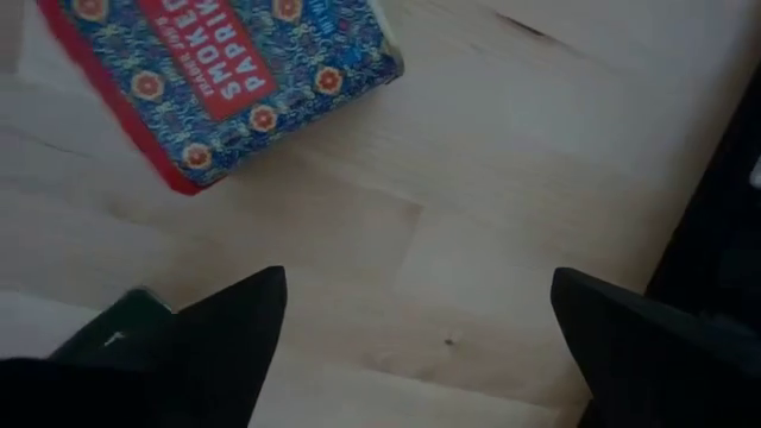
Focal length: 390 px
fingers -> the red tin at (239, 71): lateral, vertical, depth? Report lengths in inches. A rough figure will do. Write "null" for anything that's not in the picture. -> Should be 2 inches to the left, 2 inches up and 1 inch forward.
